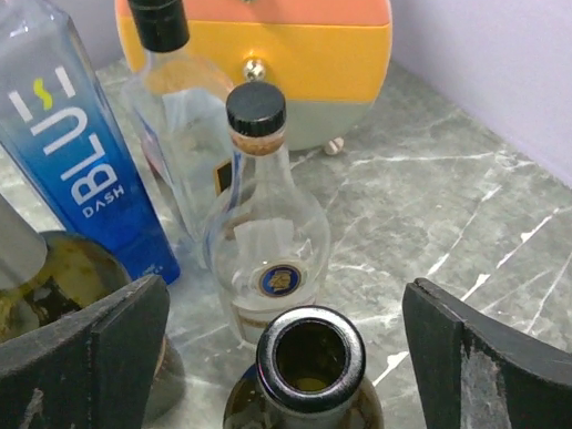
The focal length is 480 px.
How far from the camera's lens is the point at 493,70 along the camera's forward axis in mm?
524

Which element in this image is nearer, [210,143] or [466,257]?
[210,143]

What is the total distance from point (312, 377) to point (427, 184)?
41.3cm

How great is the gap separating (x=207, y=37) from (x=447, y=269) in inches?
11.94

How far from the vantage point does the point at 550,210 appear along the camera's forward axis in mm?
497

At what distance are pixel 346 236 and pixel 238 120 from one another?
27.8 centimetres

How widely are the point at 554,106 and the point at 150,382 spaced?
1.635 feet

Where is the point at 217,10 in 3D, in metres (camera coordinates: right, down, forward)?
(-0.053, -0.159, 0.381)

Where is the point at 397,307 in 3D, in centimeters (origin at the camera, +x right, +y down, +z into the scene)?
(10.3, 8.6, 44.0)

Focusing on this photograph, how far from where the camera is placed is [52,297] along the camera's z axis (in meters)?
0.228

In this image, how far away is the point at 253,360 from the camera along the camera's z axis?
41.5cm

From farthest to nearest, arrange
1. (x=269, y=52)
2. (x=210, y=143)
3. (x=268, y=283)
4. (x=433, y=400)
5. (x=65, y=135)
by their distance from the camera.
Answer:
(x=269, y=52) → (x=210, y=143) → (x=268, y=283) → (x=65, y=135) → (x=433, y=400)

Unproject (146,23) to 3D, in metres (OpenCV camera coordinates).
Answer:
(-0.075, -0.103, 0.266)

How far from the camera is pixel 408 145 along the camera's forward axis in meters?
0.548

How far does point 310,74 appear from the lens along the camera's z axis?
1.395ft

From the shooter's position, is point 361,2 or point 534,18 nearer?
point 361,2

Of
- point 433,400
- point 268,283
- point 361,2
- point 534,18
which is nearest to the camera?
point 433,400

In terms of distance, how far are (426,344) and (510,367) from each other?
1.94 inches

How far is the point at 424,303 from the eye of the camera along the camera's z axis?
4.92 inches

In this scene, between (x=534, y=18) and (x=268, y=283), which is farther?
(x=534, y=18)

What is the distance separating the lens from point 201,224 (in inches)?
14.87

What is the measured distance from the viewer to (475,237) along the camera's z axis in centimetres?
48.0

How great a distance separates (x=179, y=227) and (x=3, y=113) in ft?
0.863
